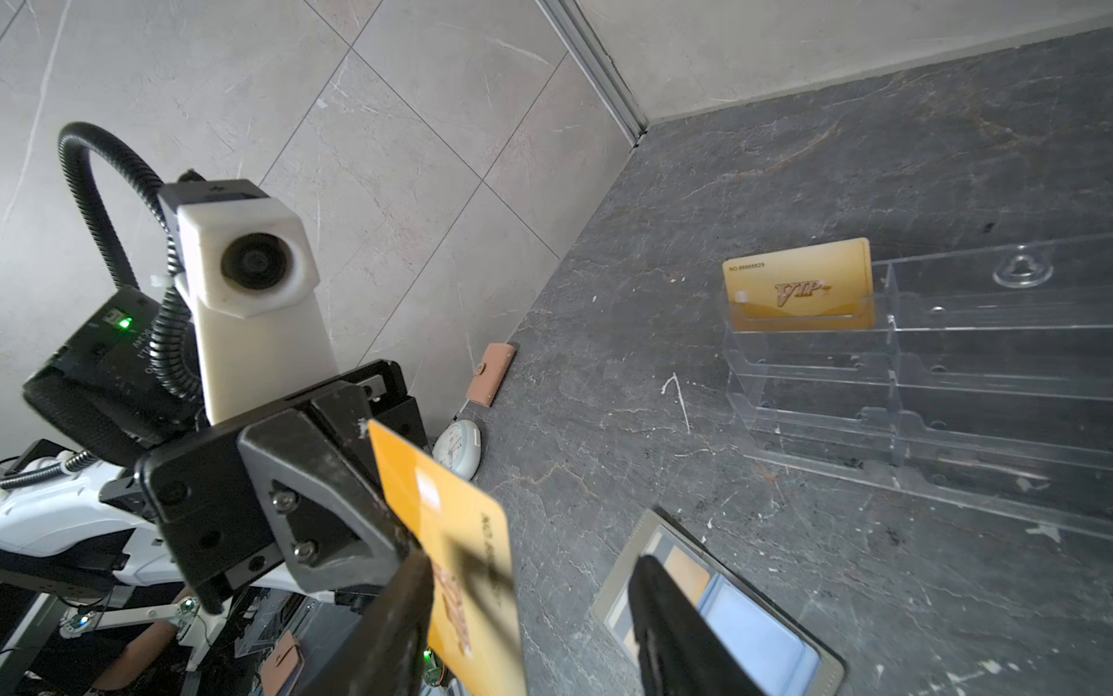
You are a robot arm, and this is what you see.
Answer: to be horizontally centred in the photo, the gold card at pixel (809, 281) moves left.
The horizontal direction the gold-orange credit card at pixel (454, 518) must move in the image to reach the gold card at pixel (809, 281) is right.
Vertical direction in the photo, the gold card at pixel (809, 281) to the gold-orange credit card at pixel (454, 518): down.
